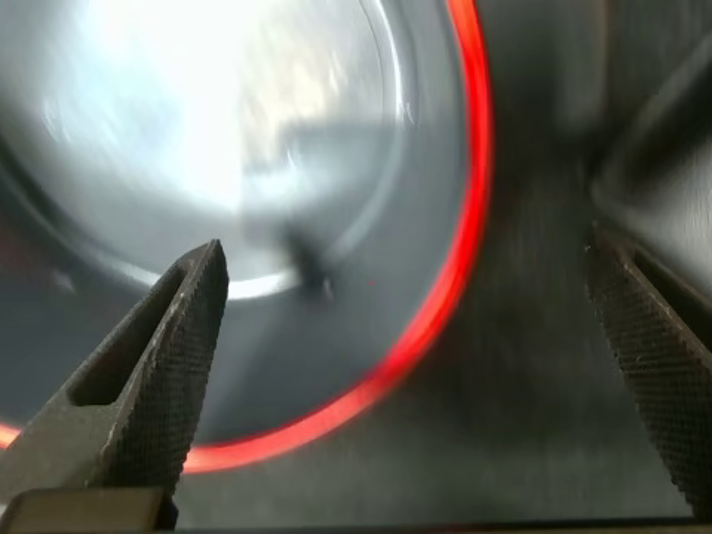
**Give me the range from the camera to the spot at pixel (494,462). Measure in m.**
0.20

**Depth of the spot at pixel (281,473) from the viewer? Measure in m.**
0.21

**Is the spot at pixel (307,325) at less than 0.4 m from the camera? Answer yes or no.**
yes

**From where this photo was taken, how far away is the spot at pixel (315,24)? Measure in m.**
0.13

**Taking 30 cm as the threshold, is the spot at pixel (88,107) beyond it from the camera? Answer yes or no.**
no

